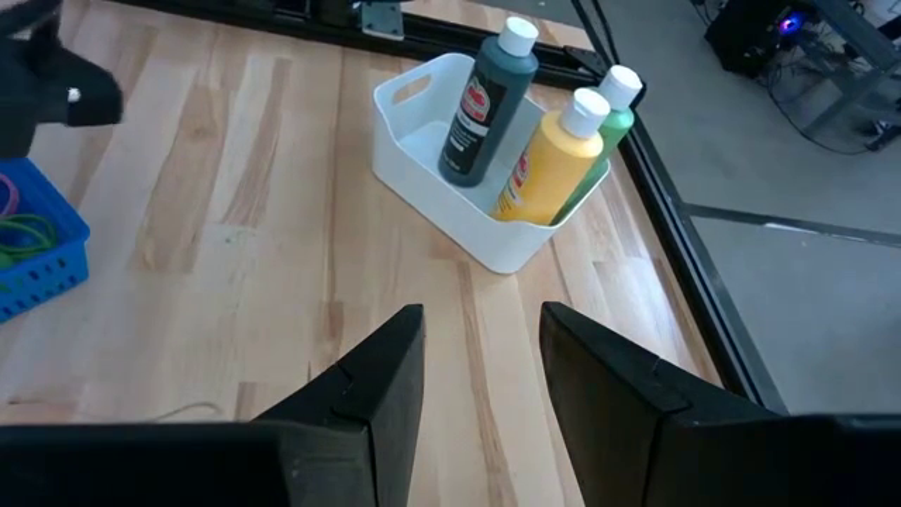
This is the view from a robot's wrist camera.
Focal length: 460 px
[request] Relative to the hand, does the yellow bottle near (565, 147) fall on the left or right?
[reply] Right.
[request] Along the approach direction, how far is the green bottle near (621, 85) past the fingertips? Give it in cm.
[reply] 26.8 centimeters.
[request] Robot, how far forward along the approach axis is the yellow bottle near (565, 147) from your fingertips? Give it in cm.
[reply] 21.7 centimeters.
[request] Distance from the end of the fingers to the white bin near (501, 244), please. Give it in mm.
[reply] 275 millimeters.
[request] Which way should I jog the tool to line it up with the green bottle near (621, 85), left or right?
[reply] Right.
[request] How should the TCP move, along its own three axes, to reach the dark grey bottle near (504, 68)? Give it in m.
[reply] 0.033 meters right, 0.065 meters up and 0.290 meters forward.
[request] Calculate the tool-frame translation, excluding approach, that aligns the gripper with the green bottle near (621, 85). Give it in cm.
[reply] 11.9 centimeters right and 5.3 centimeters up.
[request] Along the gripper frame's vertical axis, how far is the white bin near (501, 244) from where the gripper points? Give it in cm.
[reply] 7.1 centimeters down.
